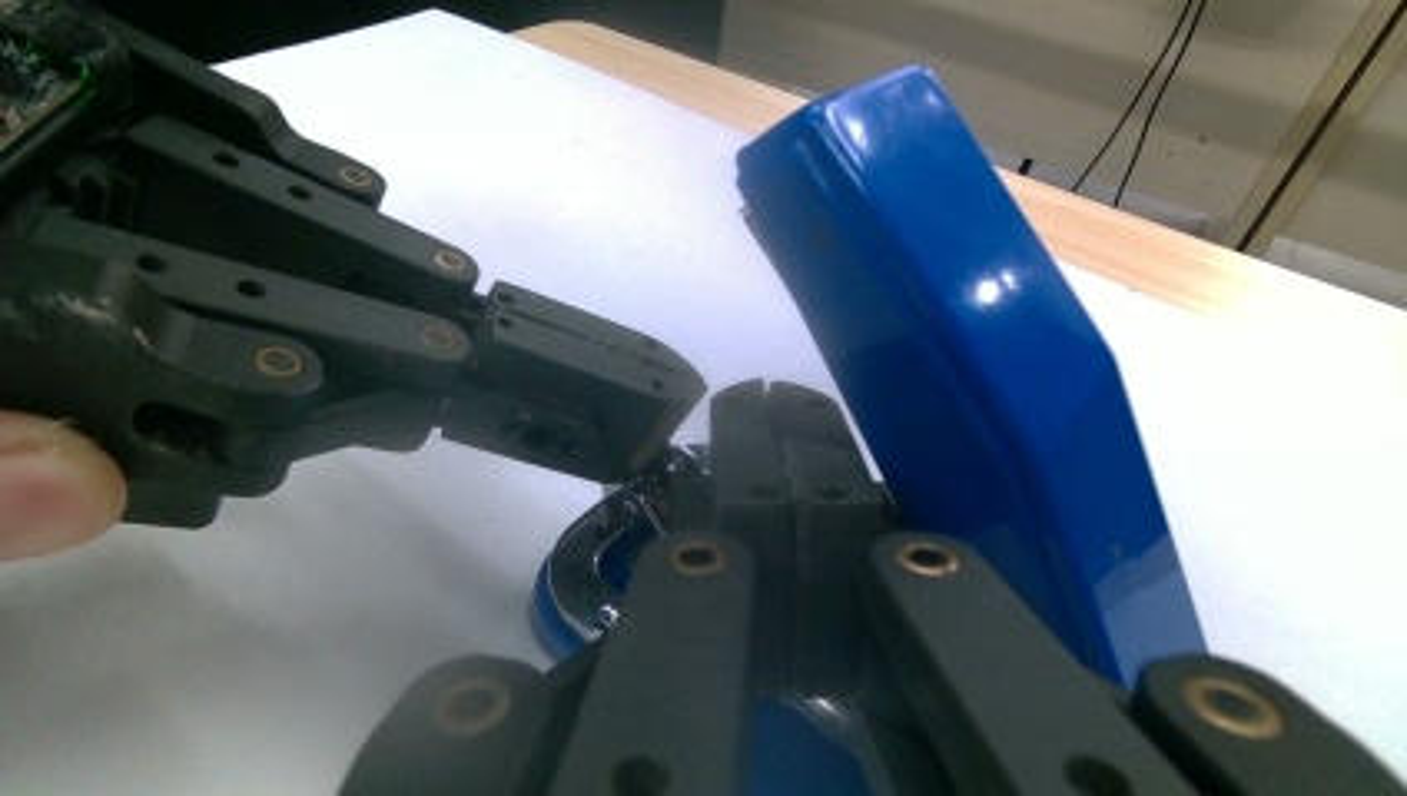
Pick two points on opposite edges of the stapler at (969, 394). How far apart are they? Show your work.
Physical size ≈ 2.6 cm
Edge pixels: (871, 446), (1094, 328)
Size in pixels = √((1094 - 871)² + (446 - 328)²) = 252 px
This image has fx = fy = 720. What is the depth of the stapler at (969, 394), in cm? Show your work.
Distance = focal length × physical size / size in pixels = 720 × 2.6 / 252 = 7.4 cm
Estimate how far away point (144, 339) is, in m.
0.076
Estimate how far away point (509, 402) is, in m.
0.113
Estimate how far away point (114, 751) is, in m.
0.125
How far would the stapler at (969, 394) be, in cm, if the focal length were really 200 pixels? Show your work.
Distance = focal length × physical size / size in pixels = 200 × 2.6 / 252 = 2.1 cm
